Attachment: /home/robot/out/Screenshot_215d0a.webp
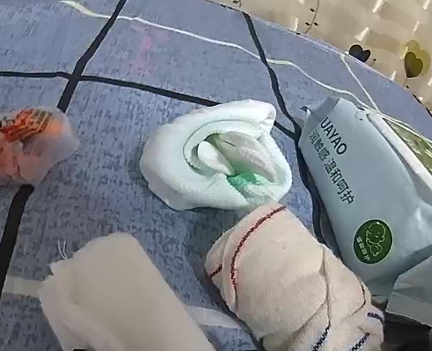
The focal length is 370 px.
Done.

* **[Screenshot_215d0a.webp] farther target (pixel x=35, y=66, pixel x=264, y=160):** Pixel x=35, y=66
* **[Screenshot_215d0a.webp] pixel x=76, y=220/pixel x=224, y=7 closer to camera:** Pixel x=76, y=220
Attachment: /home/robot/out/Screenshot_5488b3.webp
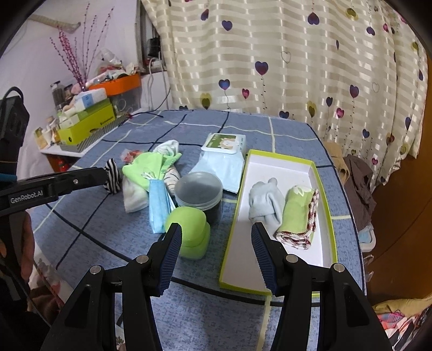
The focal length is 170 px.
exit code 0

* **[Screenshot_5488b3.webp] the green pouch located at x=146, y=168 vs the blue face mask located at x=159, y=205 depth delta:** 6 cm
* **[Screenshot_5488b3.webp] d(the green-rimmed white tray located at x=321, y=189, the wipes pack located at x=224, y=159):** 19 cm
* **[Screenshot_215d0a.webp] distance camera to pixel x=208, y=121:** 16 cm
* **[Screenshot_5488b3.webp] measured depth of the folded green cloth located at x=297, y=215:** 22 cm
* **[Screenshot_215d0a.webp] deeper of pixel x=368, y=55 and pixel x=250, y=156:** Pixel x=368, y=55
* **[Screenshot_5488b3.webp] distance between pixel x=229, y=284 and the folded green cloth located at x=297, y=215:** 14 cm
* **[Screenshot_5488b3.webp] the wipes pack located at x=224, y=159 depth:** 28 cm
